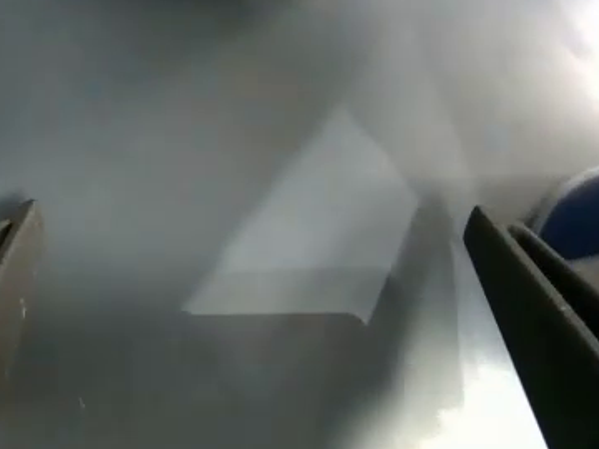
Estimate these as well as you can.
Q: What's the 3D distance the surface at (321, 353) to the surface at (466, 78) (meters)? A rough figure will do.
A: Close to 0.09 meters.
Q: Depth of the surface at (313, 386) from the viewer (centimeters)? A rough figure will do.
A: 13 centimeters, roughly.
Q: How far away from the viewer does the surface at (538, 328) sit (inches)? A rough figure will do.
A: The surface at (538, 328) sits about 4 inches away.
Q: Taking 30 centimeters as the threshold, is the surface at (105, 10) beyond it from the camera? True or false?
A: false
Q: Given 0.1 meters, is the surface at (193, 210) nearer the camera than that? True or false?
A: false
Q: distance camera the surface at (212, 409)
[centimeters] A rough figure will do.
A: Depth: 13 centimeters.
